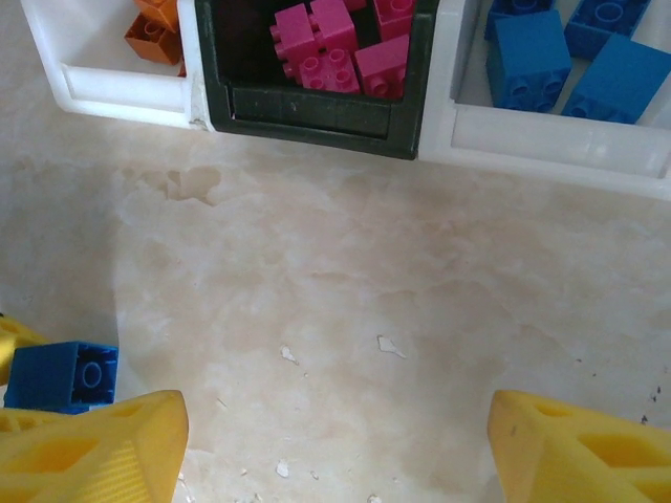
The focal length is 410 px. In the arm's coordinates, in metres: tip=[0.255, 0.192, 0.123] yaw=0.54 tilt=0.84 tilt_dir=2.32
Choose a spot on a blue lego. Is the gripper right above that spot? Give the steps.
Blue lego: at (66, 377)
Going straight down, the gripper lands at: (389, 413)
Error right in the image ≈ -0.156 m
Error up in the image ≈ 0.016 m
Image right, in the arm's axes = (cos(yaw), sin(yaw)) = (cos(0.54), sin(0.54)) = (0.858, 0.514)
Image up, in the arm's axes = (-sin(yaw), cos(yaw)) = (-0.514, 0.858)
Move = error right * image right + error up * image up = -0.156 * (0.858, 0.514) + 0.016 * (-0.514, 0.858) = (-0.142, -0.066) m
Target = tip + move = (0.255, 0.192) + (-0.142, -0.066) = (0.113, 0.126) m
Length of the move = sqrt((-0.142)^2 + (-0.066)^2) = 0.157 m
Lined up (within 0.02 m)? 0.157 >= 0.02, so no
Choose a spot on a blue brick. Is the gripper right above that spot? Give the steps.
Blue brick: at (615, 89)
Going straight down, the gripper lands at: (389, 413)
Error right in the image ≈ 0.117 m
Error up in the image ≈ 0.141 m
Image right, in the arm's axes = (cos(yaw), sin(yaw)) = (cos(0.54), sin(0.54)) = (0.858, 0.514)
Image up, in the arm's axes = (-sin(yaw), cos(yaw)) = (-0.514, 0.858)
Move = error right * image right + error up * image up = 0.117 * (0.858, 0.514) + 0.141 * (-0.514, 0.858) = (0.028, 0.181) m
Target = tip + move = (0.255, 0.192) + (0.028, 0.181) = (0.283, 0.373) m
Length of the move = sqrt(0.028^2 + 0.181^2) = 0.183 m
Lined up (within 0.02 m)? 0.183 >= 0.02, so no
